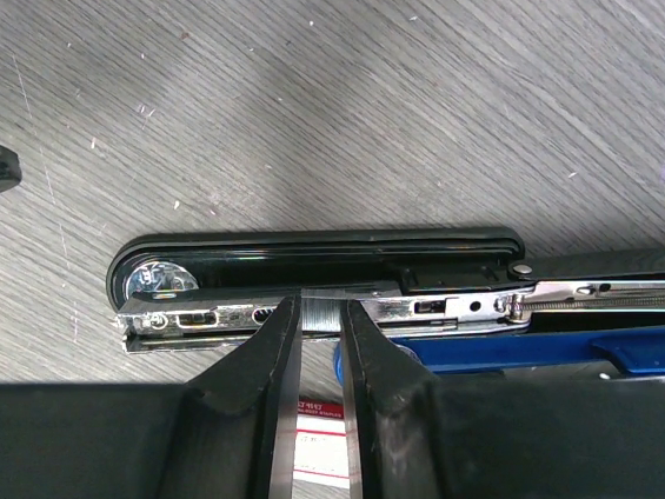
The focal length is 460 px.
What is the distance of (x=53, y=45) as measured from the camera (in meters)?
0.149

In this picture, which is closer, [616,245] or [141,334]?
[141,334]

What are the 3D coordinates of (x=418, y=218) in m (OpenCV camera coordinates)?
(0.032, -0.012, 0.175)

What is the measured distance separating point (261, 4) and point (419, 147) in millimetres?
70

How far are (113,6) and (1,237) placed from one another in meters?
0.095

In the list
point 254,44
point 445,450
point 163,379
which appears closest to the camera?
point 445,450

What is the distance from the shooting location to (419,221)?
0.175m

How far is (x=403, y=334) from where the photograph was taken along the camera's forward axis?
161 millimetres

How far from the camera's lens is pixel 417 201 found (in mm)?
172

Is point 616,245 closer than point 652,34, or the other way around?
point 652,34

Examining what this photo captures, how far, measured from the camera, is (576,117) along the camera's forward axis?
162 millimetres

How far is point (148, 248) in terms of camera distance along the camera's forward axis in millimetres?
171

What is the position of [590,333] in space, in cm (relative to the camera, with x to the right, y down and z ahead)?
(10.1, 3.3, 18.0)

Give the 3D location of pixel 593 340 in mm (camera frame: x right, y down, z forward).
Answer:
(103, 36, 182)

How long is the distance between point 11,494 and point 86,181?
15.8 centimetres

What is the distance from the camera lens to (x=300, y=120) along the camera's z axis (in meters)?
0.160

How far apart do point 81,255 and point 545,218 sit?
178 mm

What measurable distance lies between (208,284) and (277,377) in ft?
0.312

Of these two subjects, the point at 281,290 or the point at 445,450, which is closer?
the point at 445,450

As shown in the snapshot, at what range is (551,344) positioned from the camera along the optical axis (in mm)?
180

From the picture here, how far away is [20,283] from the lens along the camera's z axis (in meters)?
0.179

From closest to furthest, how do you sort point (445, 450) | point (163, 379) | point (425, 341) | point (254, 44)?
point (445, 450)
point (254, 44)
point (425, 341)
point (163, 379)

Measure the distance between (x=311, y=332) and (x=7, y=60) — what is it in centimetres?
13.5
